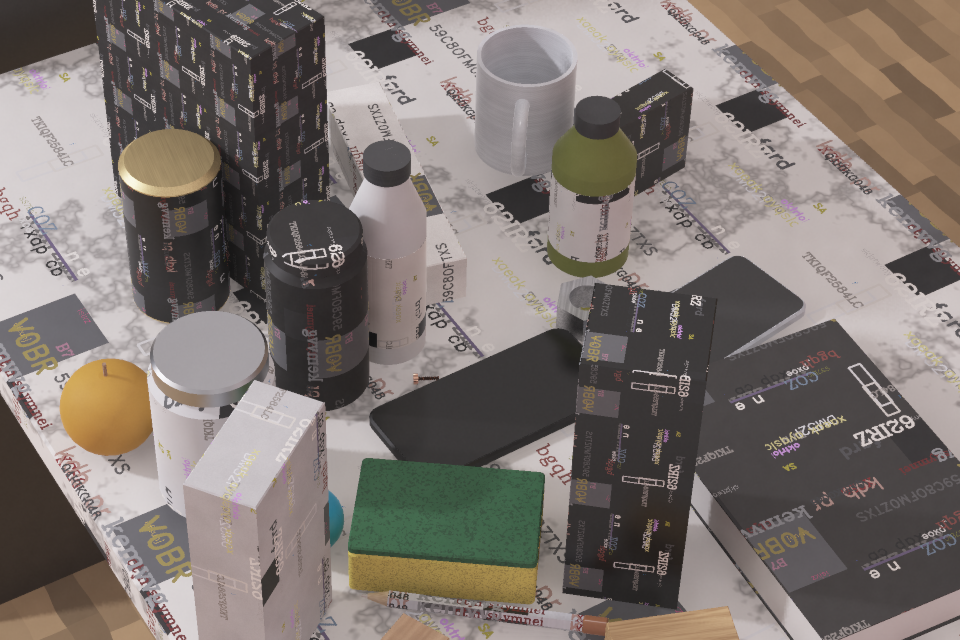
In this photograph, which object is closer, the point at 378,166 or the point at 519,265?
the point at 378,166

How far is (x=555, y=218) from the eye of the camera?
1.564 metres

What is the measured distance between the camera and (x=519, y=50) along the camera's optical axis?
1665mm

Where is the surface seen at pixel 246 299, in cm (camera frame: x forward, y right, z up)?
(156.2, -15.9, 1.4)

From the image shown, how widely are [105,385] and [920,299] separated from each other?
55.9 centimetres

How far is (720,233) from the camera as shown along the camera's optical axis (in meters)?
1.620

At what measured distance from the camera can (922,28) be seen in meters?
2.852

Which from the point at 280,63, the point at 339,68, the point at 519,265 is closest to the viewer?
the point at 280,63

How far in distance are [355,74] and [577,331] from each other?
32.3 cm

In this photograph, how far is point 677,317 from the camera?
1.275 meters

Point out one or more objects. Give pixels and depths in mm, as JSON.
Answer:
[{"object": "mug", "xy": [523, 110], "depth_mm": 1599}, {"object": "box", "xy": [262, 521], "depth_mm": 1215}]

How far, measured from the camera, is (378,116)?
1.646 meters

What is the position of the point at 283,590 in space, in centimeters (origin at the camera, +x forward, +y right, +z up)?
(128.2, -11.0, -15.1)

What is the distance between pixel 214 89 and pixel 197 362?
0.672 feet

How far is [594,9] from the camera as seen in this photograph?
180.4 cm

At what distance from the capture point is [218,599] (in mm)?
1269

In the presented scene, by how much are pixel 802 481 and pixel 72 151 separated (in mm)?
600

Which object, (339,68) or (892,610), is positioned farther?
(339,68)
